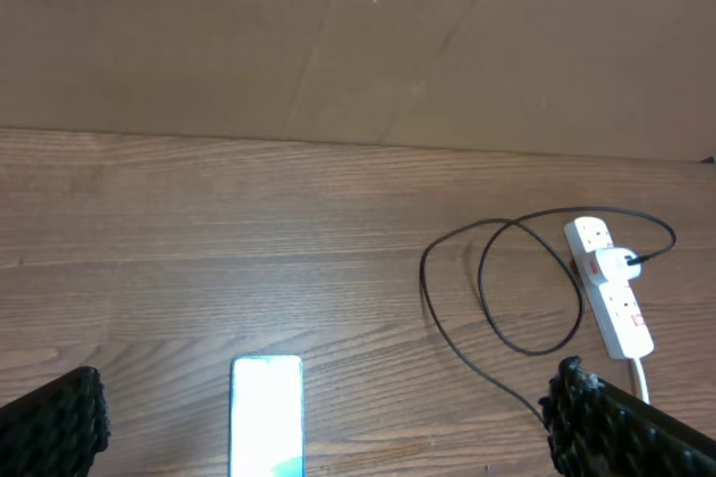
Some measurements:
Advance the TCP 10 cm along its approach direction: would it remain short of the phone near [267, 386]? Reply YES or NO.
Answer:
YES.
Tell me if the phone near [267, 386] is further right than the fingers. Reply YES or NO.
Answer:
NO.
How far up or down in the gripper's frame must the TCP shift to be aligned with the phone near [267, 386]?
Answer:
Down 27.0 cm.
